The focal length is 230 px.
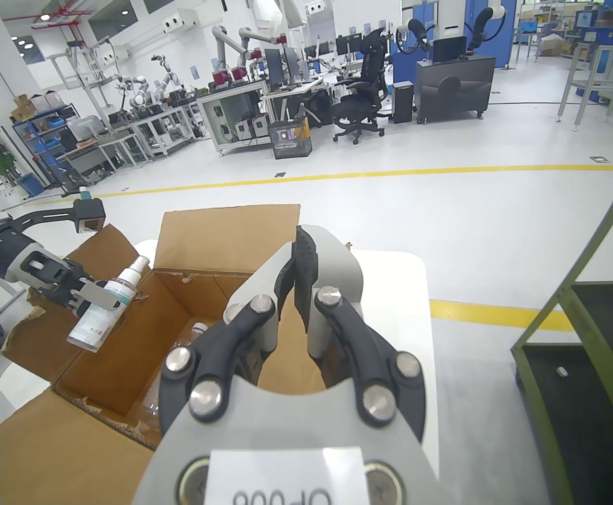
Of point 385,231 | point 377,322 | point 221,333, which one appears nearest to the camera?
point 221,333

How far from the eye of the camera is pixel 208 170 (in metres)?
3.29

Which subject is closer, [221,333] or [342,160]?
[221,333]

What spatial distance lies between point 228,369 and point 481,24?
3.89 metres

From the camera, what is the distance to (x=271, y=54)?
2.65 meters

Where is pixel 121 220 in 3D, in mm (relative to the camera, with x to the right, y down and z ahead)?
(-2105, -289, 2656)

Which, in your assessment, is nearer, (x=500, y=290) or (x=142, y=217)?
(x=500, y=290)

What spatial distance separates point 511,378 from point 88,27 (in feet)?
31.91

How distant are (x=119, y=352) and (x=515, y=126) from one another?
3.81 meters

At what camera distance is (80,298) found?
0.28 m

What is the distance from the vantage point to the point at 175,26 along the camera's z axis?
486.0cm

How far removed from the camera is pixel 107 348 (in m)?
0.38

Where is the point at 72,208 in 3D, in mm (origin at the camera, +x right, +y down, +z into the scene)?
(-318, -50, 305)

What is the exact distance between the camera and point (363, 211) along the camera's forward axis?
1.80m

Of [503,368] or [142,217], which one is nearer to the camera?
[503,368]

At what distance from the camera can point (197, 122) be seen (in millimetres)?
5027

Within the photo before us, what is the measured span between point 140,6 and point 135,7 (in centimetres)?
19.2

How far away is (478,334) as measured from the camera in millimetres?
945

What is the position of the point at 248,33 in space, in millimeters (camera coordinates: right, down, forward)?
(-735, -3072, 3164)

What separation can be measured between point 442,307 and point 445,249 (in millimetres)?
420

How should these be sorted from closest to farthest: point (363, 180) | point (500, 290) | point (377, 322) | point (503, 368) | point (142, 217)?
point (377, 322)
point (503, 368)
point (500, 290)
point (363, 180)
point (142, 217)

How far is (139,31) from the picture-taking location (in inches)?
199.24

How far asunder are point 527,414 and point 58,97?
7.69 meters
